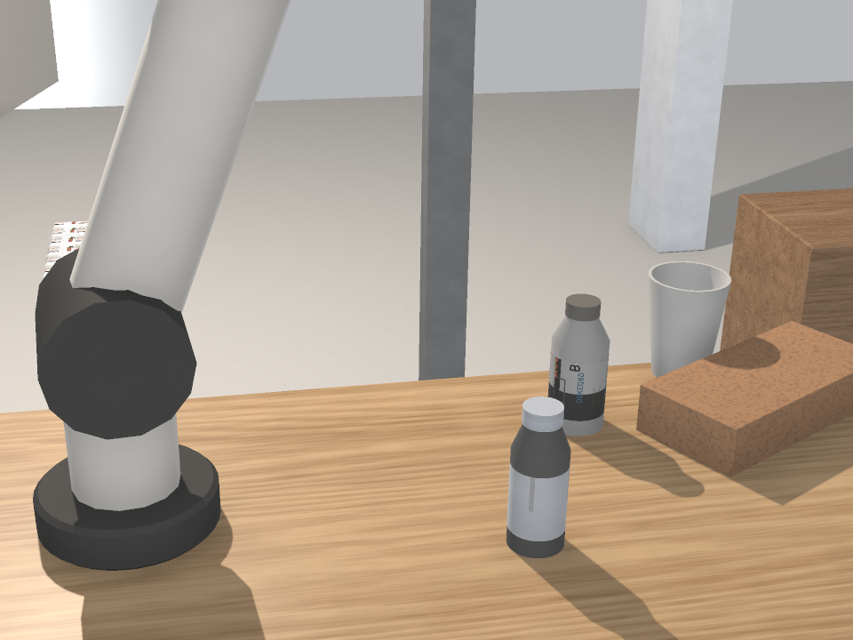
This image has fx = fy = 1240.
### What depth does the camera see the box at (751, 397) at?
106.0 cm.

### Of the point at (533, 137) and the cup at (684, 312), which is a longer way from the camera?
The point at (533, 137).

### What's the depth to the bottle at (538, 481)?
89.1 cm.

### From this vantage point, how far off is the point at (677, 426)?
105.9 cm.

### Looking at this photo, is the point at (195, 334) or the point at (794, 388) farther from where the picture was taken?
The point at (195, 334).

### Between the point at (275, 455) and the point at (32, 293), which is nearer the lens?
The point at (275, 455).

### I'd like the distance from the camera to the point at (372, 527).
95.3 cm.

